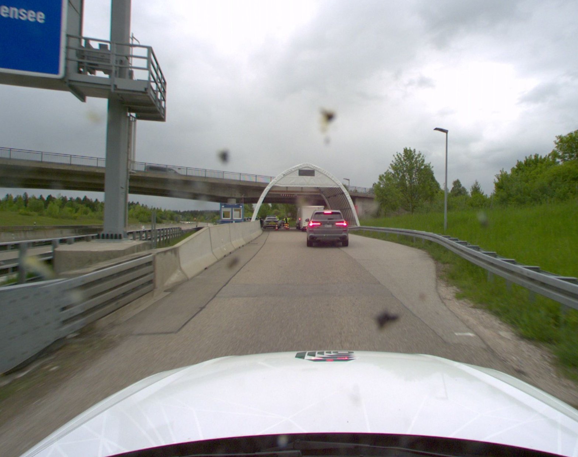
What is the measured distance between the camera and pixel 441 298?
656 cm

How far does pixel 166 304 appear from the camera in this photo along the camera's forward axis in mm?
6511

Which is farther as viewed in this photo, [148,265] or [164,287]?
[164,287]

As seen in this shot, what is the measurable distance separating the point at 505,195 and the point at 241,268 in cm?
2130

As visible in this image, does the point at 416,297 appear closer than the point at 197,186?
Yes

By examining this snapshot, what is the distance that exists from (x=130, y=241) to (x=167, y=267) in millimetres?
4709

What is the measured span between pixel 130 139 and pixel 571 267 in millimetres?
12366

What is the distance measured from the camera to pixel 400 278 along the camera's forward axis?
8.46 m

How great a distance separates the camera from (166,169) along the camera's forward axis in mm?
46077

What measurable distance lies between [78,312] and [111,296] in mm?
858

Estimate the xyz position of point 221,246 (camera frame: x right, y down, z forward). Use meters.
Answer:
(-2.45, 0.63, 13.60)

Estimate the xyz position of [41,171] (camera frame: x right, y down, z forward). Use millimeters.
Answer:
(-26688, -6135, 41249)

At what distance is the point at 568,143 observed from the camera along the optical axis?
27.3 meters

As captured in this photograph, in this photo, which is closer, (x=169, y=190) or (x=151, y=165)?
(x=151, y=165)

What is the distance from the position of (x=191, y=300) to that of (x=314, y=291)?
2347mm

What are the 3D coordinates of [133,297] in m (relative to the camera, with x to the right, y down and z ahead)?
(-2.55, 1.12, 6.22)

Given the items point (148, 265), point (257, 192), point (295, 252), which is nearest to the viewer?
point (148, 265)

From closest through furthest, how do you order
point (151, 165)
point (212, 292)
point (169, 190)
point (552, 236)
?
point (212, 292) → point (552, 236) → point (151, 165) → point (169, 190)

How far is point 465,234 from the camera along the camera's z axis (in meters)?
16.2

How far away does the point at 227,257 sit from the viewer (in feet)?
44.2

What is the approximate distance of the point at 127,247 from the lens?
392 inches

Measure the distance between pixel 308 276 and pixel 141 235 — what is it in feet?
41.0

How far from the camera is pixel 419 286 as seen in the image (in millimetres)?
7428
